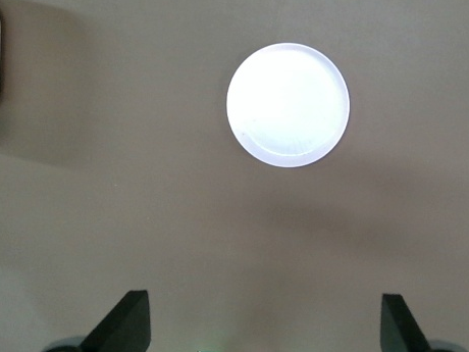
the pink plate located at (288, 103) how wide 18.7 cm
